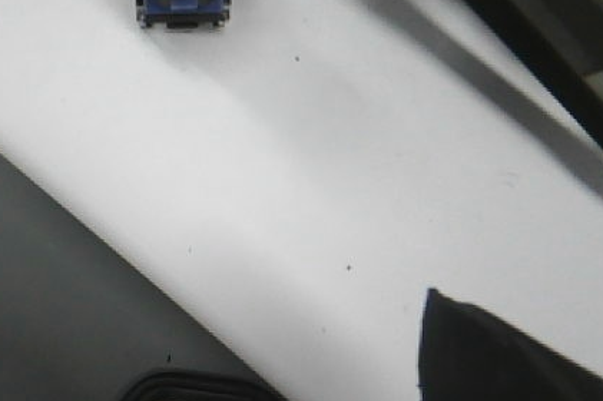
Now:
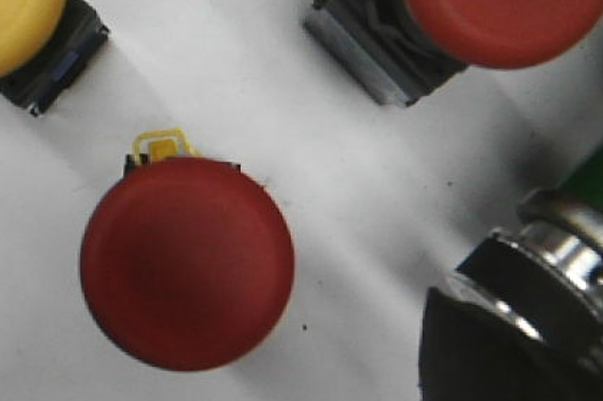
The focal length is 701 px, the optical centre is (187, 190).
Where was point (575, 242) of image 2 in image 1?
out of view
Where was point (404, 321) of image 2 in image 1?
[379, 44]
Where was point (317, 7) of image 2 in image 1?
out of view
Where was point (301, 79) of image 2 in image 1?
out of view
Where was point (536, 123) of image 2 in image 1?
out of view
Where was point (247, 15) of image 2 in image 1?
out of view
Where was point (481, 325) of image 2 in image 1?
on the gripper
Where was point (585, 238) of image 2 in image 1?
out of view
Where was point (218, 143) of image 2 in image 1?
out of view
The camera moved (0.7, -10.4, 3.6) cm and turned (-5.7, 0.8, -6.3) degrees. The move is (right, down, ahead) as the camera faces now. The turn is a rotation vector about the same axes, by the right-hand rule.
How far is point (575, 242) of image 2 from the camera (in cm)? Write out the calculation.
Match in image 1: out of view, so can't triangulate
Estimated depth: about 13.2 cm
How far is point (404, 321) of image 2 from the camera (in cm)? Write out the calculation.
Match in image 1: (379, 44)
Lens distortion: small
Corrected for the turn = (379, 44) rotated by (5.7, -0.8, 6.3) degrees = (392, -8)
Shift in y = -8 - 321 = -329 px
Pixels from centre = -8 - 190 = -198 px
Depth = (focal length * move down - pixels from centre * move ahead) / shift = (701 * (-10.4) - (-198) * 3.6) / (-329) = (-7290.4 - (-712.8)) / (-329) = -6577.6 / (-329) = 20.0 cm
